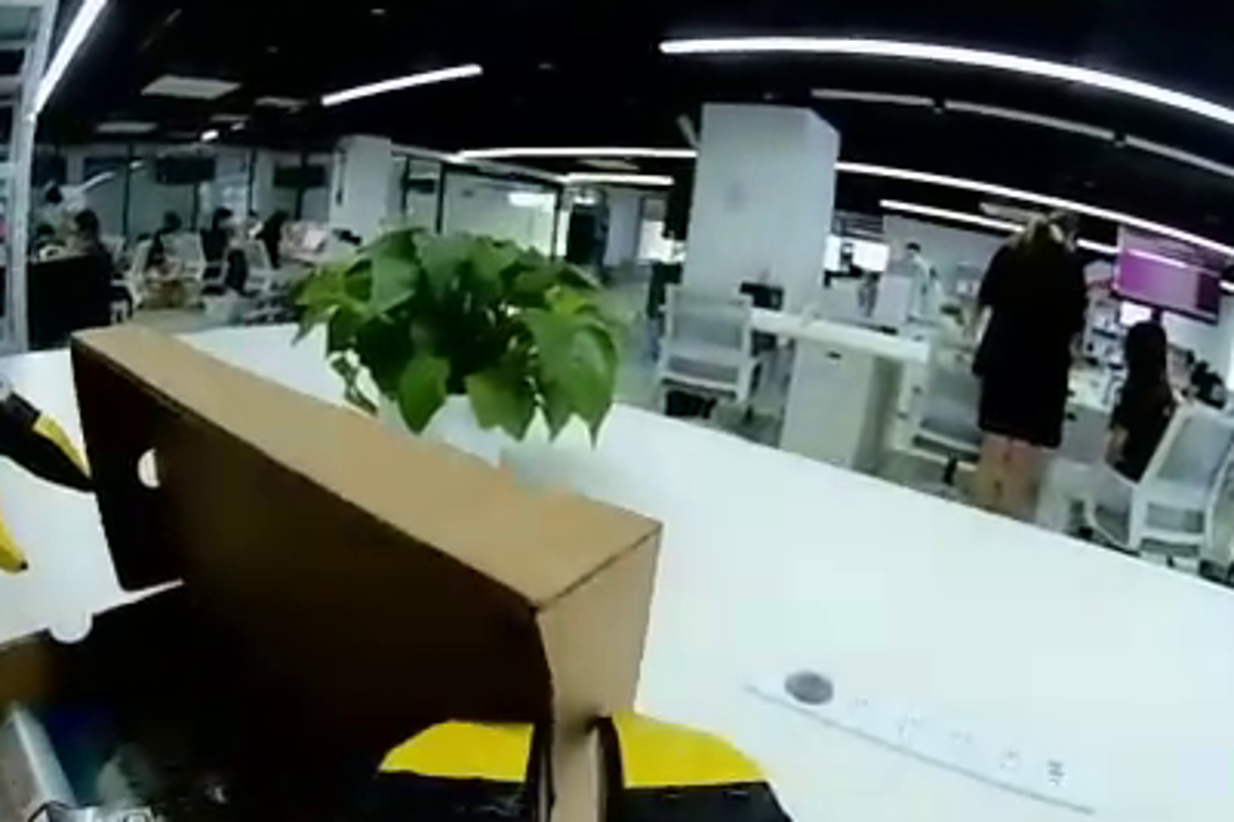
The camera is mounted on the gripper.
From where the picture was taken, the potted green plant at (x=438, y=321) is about 24.3 inches away.
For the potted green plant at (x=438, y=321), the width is 6.6 inches.
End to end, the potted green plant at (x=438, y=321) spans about 13.5 inches.
